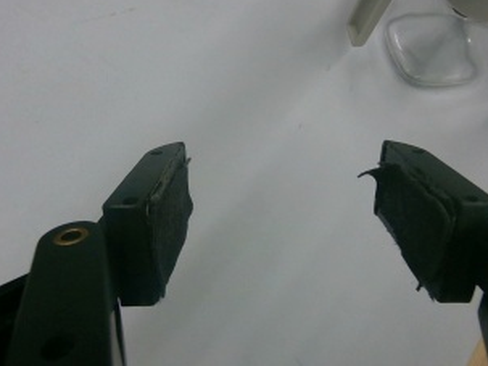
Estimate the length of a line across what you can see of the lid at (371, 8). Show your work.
Actual size ≈ 1.9 cm
Edges: (358, 0), (382, 15)
Apparent size = √((382 - 358)² + (15 - 0)²) = 28 px
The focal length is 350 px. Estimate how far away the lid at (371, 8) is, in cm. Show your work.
Distance = focal length × actual size / apparent size = 350 × 1.9 / 28 = 23.8 cm
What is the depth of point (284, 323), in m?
0.20
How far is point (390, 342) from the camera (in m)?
0.20
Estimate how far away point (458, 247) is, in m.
0.08
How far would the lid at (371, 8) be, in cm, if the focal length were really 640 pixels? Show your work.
Distance = focal length × actual size / apparent size = 640 × 1.9 / 28 = 43.4 cm
